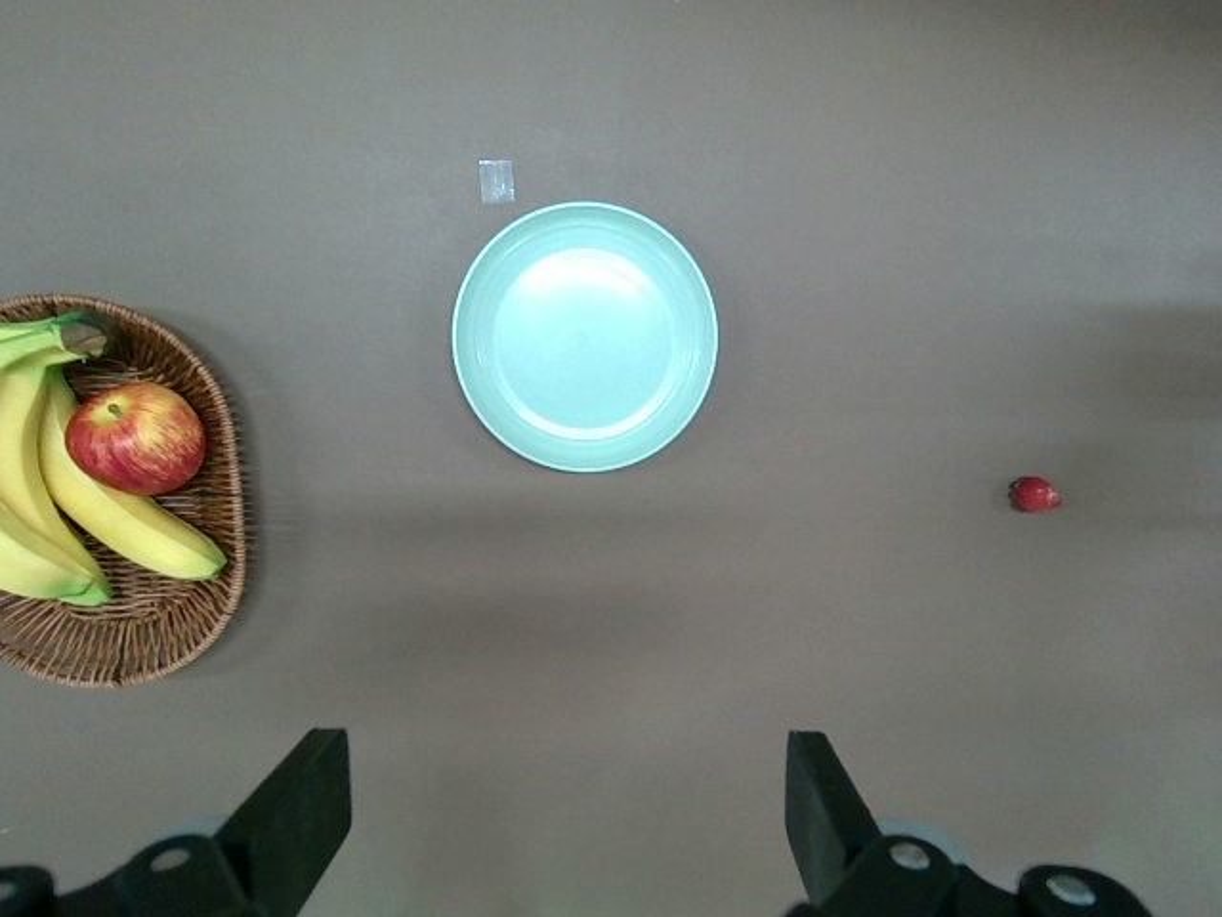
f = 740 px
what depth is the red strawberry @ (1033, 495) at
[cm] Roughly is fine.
Maybe 62 cm.
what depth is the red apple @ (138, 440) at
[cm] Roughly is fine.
Maybe 48 cm.
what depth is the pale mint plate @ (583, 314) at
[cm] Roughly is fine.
Maybe 56 cm.
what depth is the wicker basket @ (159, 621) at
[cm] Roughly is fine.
Maybe 55 cm.
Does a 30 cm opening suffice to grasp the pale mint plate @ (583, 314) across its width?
Yes.
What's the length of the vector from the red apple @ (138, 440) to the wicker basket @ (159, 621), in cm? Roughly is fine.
Roughly 16 cm.
